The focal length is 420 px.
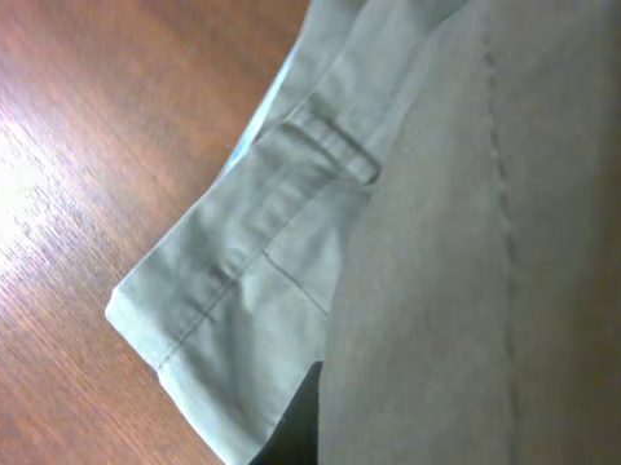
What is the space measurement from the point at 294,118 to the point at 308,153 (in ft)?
0.066

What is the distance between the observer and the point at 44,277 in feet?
0.782

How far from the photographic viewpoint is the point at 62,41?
0.242 meters

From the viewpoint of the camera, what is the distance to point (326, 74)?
220 millimetres

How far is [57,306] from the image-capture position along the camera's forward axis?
9.32 inches

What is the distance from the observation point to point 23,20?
245mm

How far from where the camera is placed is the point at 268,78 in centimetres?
22.6

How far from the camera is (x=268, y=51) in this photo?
0.227m

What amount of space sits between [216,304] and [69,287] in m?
0.082

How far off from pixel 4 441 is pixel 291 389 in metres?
0.160

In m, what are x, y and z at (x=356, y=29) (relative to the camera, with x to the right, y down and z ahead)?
(0.024, -0.106, 0.216)

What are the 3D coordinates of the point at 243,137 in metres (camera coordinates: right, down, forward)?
(-0.035, -0.051, 0.226)

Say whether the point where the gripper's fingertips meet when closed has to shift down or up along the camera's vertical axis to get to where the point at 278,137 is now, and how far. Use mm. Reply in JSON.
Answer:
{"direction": "up", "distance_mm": 84}

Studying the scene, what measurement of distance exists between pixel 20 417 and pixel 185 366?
9.6cm

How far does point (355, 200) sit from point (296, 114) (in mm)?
56

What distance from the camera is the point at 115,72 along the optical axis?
23.7 centimetres

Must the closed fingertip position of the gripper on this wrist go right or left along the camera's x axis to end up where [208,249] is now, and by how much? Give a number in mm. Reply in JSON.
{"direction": "left", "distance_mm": 60}

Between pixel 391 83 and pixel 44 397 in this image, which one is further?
pixel 44 397

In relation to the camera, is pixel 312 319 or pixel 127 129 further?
pixel 127 129

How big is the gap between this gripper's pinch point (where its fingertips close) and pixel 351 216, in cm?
12.8

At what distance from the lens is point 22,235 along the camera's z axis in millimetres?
241

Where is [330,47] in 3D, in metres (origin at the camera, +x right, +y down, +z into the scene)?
(0.011, -0.098, 0.220)

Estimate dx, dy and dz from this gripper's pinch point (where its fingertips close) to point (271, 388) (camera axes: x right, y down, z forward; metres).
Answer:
(-0.027, 0.046, 0.125)

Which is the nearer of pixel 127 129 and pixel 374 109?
pixel 374 109

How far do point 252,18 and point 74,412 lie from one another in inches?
9.17
